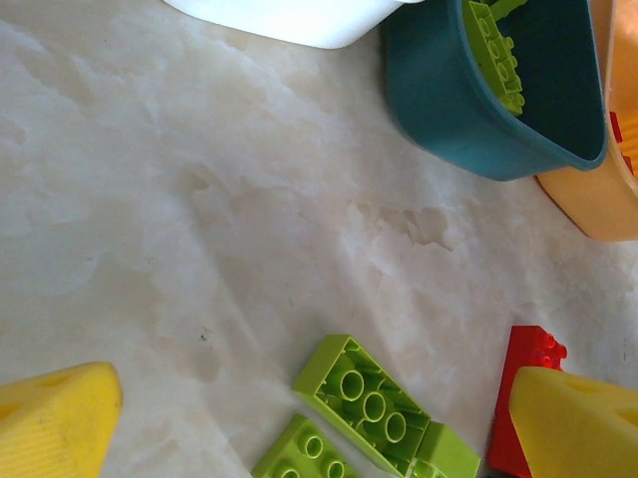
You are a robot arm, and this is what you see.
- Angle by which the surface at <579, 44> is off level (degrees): 84 deg
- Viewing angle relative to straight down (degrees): 35 deg
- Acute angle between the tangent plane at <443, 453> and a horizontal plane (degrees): 2 deg
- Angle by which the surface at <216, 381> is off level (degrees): 0 deg
